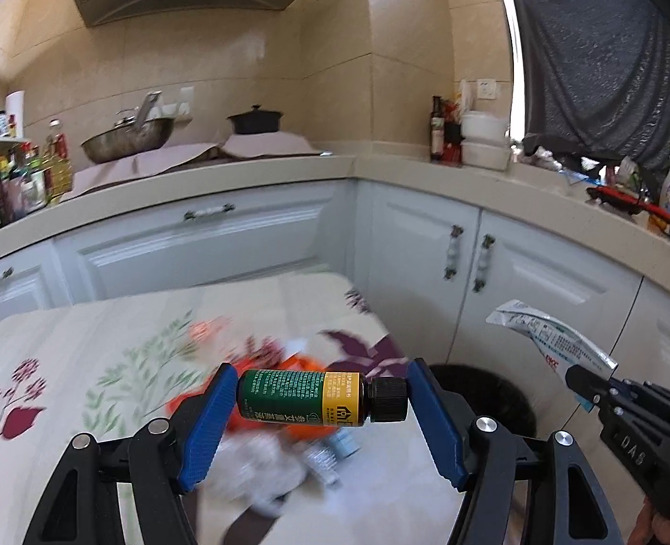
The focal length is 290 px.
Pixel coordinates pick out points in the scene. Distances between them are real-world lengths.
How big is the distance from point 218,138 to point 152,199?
0.664 m

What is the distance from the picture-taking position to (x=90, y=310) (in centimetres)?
36.7

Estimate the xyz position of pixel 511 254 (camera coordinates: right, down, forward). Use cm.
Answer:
(33.6, -3.9, 48.1)

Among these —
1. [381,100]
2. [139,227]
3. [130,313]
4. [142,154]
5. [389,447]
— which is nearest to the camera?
[389,447]

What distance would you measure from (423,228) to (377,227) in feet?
0.555

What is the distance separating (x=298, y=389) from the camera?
0.108 m

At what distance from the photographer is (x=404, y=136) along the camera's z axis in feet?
3.097

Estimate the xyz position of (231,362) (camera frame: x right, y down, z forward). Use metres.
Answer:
(-0.100, 0.087, 0.261)

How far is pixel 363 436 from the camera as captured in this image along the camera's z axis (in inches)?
8.28

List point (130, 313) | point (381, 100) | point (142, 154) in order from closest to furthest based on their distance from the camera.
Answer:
point (130, 313) < point (142, 154) < point (381, 100)

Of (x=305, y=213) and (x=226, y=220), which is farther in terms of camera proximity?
(x=305, y=213)

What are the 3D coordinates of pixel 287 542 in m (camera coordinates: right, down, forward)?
(-0.028, 0.172, 0.125)

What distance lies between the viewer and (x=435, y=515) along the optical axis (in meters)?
0.140

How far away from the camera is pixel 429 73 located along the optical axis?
896 mm

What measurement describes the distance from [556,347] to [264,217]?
681mm

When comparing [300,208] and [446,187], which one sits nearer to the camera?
[446,187]

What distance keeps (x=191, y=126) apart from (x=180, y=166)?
1.822 ft

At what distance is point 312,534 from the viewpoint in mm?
132

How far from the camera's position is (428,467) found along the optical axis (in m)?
0.179

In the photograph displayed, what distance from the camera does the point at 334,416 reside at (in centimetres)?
10.5

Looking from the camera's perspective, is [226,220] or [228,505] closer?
[228,505]

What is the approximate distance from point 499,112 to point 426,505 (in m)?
1.202

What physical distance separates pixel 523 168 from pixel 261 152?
34.56 inches
